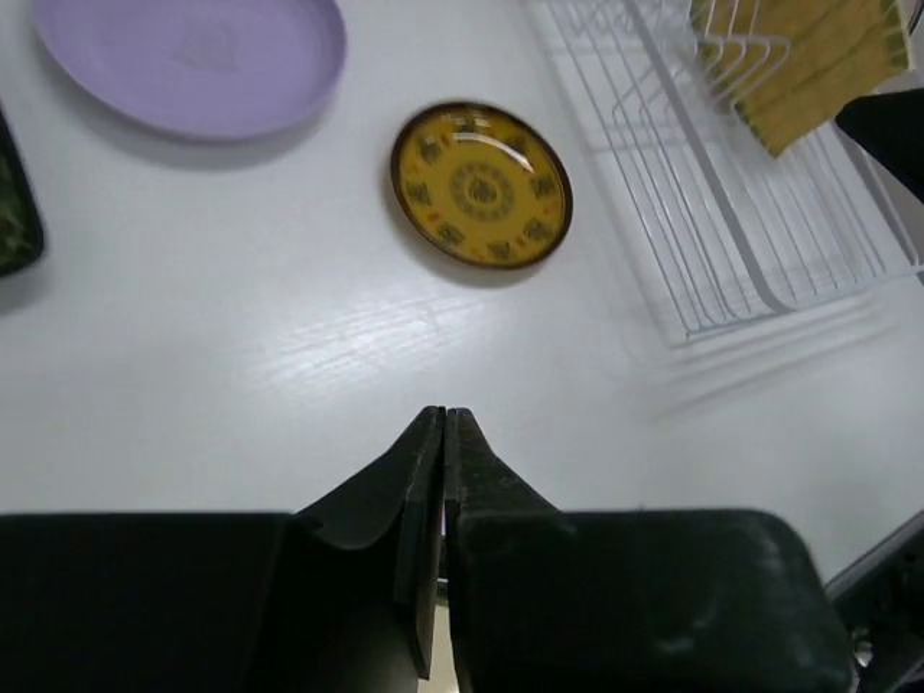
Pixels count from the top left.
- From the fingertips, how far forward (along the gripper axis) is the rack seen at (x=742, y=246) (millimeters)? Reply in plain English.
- Along the tool axis, the rack seen at (x=742, y=246) sits beyond the tool tip by 218 millimeters.
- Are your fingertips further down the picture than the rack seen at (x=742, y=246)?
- Yes.
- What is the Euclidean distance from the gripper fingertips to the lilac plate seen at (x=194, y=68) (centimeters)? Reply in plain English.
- The Euclidean distance from the gripper fingertips to the lilac plate seen at (x=194, y=68) is 37.6 centimeters.
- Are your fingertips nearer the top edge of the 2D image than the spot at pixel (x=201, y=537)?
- Yes.
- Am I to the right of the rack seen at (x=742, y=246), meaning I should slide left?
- No.
